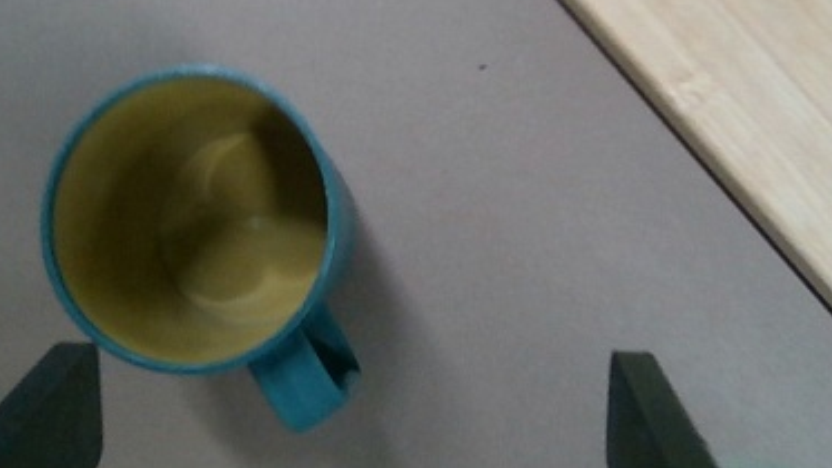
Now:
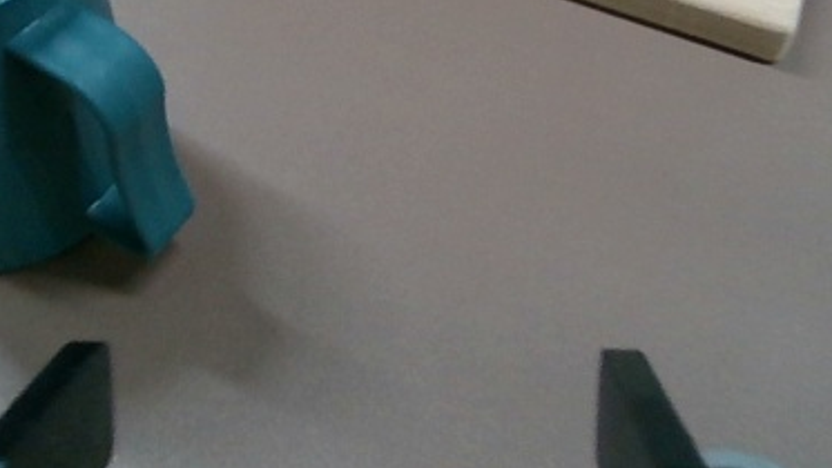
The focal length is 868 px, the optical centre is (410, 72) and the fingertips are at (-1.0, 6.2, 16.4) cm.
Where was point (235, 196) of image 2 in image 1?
[403, 328]
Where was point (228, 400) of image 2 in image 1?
out of view
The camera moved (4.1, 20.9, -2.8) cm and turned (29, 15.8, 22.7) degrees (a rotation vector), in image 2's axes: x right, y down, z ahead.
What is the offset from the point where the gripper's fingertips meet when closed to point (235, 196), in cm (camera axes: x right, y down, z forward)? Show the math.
Same point in image 1: (403, 328)
Lens distortion: small
With the camera's turn undone = (403, 328) rotated by (-29, -15.8, -22.7) degrees = (365, 990)
Parallax in y = 990 - 196 = 794 px
Pixels from centre = 990 - 72 = 918 px
Depth = (focal length · move down - pixels from centre · move ahead) / parallax = (868 · 20.9 - 918 · (-2.8)) / 794 = (18141.2 - (-2570.4)) / 794 = 20711.6 / 794 = 26.1 cm
Right of the camera = (x - centre x) · depth / focal length = (235 - 410) · 26.1 / 868 = -5.3 cm
Down from the camera = (y - centre y) · depth / focal length = (196 - 72) · 26.1 / 868 = 3.7 cm
From the fingertips = (right, down, depth) - fingertips = (-5.3, 3.7, 26.1) - (-1.0, 6.2, 16.4) = (-4.3, -2.5, 9.7) cm
Between the fingers? no
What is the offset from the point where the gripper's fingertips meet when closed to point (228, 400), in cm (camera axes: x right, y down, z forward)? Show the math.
Same point in image 1: out of view, so can't triangulate
Depth ≈ 21.8 cm
Right of the camera = (x - centre x) · depth / focal length = (228 - 410) · 21.8 / 868 = -4.6 cm
Down from the camera = (y - centre y) · depth / focal length = (400 - 72) · 21.8 / 868 = 8.2 cm
From the fingertips = (right, down, depth) - fingertips = (-4.6, 8.2, 21.8) - (-1.0, 6.2, 16.4) = (-3.6, 2.0, 5.4) cm
Between the fingers? no
